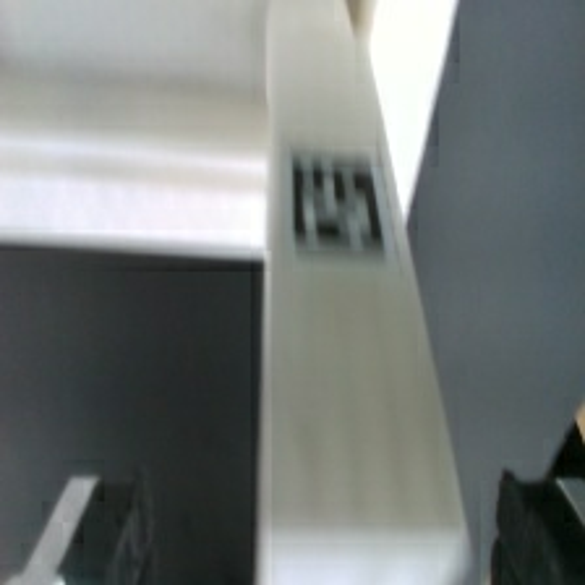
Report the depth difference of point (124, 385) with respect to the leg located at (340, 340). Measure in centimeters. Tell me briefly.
About 17.0 cm further away.
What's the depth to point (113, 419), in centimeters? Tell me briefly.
Around 26.4 cm.
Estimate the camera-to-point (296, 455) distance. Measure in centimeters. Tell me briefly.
Around 7.1 cm.
